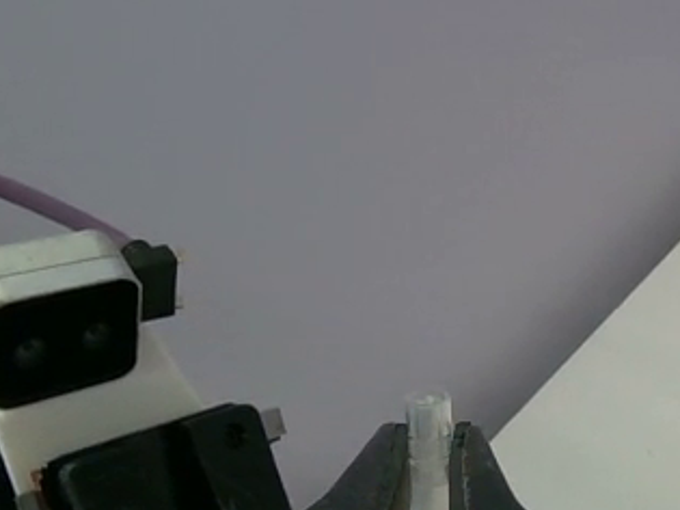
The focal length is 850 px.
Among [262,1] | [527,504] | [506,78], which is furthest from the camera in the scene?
[506,78]

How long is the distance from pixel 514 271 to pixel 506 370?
0.098m

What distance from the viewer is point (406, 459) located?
0.124 metres

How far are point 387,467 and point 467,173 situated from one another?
0.680m

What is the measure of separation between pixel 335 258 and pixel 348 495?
0.653m

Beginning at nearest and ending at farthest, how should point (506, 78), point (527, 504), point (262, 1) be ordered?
point (527, 504)
point (262, 1)
point (506, 78)

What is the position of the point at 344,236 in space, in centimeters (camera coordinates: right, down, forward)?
(0.6, -1.5, 75.7)

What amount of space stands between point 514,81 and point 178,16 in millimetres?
296

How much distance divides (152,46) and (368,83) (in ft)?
0.574

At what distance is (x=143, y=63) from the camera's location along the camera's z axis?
697 mm

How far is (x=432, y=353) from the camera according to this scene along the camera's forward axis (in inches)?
31.26

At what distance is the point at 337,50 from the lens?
73.5 cm

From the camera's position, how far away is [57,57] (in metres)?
0.681

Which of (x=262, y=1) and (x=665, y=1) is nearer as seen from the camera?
(x=262, y=1)

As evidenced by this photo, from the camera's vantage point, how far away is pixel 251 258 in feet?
2.426

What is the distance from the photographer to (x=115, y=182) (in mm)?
703

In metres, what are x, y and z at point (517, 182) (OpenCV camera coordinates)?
(0.167, -0.068, 0.793)

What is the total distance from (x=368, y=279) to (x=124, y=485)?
0.541 metres

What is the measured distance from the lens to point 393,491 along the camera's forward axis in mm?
108

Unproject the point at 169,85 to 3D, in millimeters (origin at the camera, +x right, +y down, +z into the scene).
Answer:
(-130, -131, 704)

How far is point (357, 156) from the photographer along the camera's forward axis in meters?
0.751

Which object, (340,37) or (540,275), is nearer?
(340,37)

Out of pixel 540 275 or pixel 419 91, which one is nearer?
pixel 419 91
